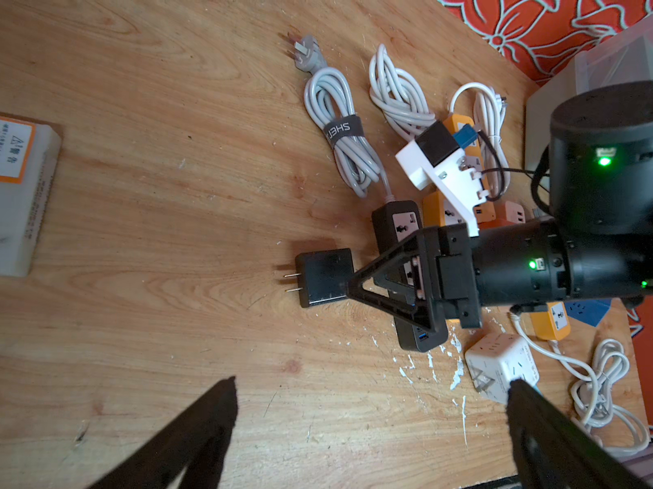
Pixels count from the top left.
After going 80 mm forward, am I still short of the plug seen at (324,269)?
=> Yes.
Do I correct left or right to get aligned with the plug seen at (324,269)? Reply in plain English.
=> The plug seen at (324,269) lies to the gripper's left.
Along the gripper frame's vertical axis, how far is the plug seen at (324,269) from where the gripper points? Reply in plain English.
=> The gripper's vertical error to the plug seen at (324,269), expressed in its own frame, is 54 mm down.
